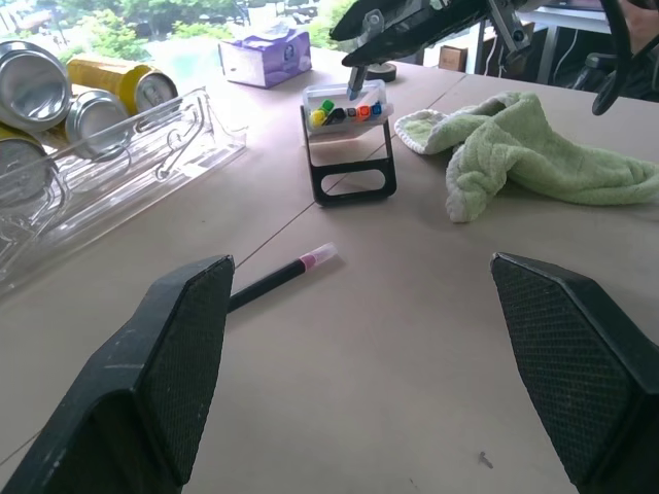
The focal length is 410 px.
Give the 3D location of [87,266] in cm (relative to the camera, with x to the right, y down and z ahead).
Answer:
(-18.9, 1.3, 31.9)

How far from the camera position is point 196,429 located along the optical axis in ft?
0.239

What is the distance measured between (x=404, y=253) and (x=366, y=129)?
0.385 ft

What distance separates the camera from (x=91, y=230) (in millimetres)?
343

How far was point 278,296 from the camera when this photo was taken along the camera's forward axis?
28.5cm

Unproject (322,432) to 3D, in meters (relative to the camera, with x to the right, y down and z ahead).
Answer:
(-0.003, 0.094, 0.207)

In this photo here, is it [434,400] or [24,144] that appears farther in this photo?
[24,144]

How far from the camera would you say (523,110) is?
36.1 cm

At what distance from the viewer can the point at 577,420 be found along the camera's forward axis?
0.069 meters

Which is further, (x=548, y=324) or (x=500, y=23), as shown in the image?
(x=500, y=23)

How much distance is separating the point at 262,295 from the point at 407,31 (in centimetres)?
20.0

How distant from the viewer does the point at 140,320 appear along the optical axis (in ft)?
0.221

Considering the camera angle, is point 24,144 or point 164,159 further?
point 164,159

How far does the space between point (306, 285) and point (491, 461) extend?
0.511ft

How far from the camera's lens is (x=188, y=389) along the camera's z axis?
7.1 cm

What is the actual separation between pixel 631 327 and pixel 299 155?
403mm

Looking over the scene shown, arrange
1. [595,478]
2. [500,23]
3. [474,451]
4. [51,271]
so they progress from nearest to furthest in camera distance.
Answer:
[595,478]
[474,451]
[500,23]
[51,271]

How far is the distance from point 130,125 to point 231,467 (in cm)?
29.0

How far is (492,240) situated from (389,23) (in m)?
0.178

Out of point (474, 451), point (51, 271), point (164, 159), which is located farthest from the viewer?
point (164, 159)

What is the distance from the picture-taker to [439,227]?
0.339m

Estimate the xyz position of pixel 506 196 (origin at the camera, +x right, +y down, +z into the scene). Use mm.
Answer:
(161, -48, 370)

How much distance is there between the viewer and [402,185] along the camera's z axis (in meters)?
0.390
